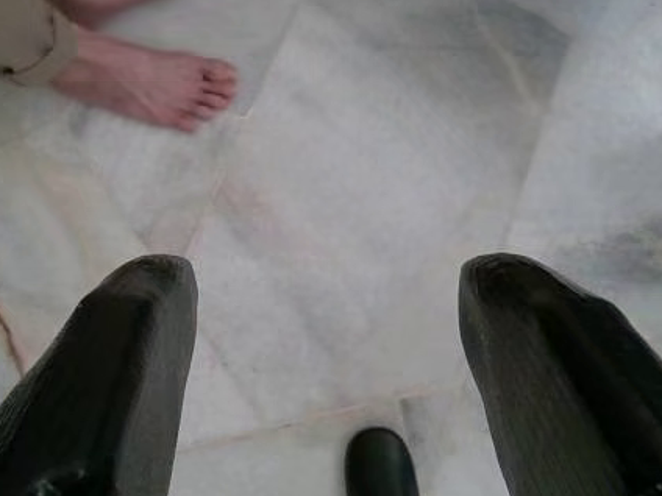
Compute the depth of the spot at 275,214 in camera coordinates. Use meters. -> 0.731 m
How far is the spot at 220,124 from where the picture was taken, in meters? -> 0.757 m
Please report the distance between the lens and the spot at 639,142. Use meters. -> 0.746 m
Give the depth of the spot at 562,31 relative to the camera. Use meters. -> 0.780 m
How far from the camera would you say the spot at 391,161 is, in meters? -> 0.743 m
